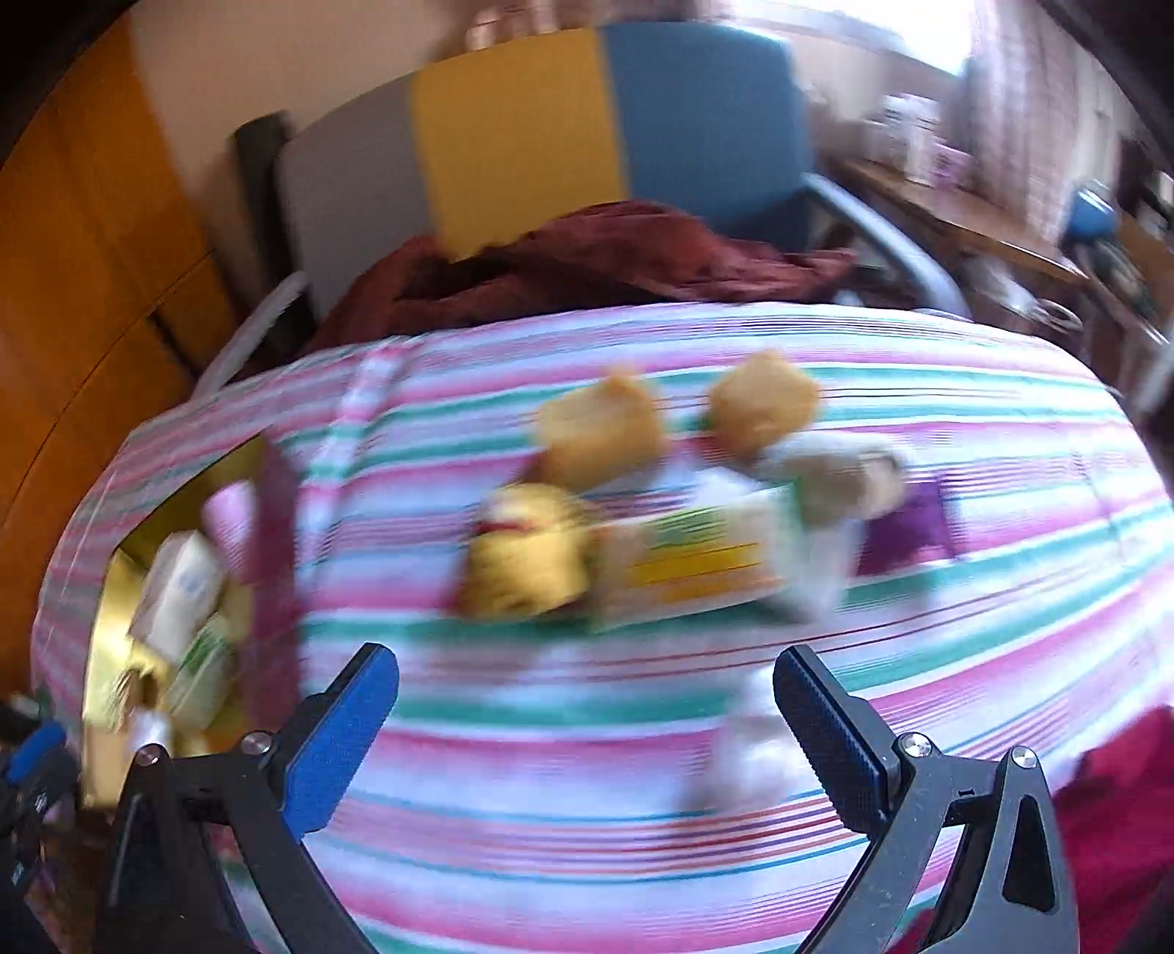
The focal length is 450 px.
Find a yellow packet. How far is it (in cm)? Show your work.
Pixel: (727, 555)
Edges: (684, 510), (705, 610)
Span in the image = √((705 - 684)² + (610 - 510)²) = 102 px
Real span ≈ 4.7 cm
Depth = focal length × real span / span in the image = 450 × 4.7 / 102 = 20.7 cm
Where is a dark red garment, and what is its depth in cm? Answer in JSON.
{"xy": [617, 253], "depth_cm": 43.7}
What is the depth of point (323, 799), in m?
0.064
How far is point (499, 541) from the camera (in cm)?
20.5
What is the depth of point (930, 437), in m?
0.258
